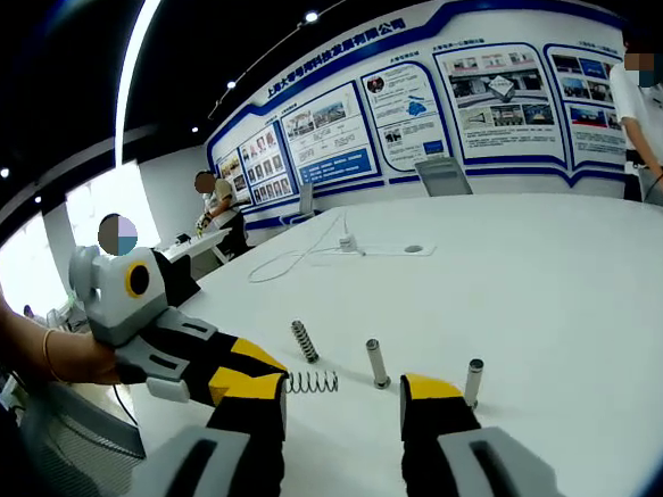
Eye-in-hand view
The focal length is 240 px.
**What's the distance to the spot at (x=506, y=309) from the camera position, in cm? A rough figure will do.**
24 cm

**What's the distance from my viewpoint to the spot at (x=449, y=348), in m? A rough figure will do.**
0.22 m

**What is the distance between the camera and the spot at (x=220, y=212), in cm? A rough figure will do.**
249 cm

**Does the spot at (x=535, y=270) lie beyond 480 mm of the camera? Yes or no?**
no

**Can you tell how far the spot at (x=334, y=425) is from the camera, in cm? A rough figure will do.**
18 cm

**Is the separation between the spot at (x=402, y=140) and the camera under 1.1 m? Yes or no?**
no

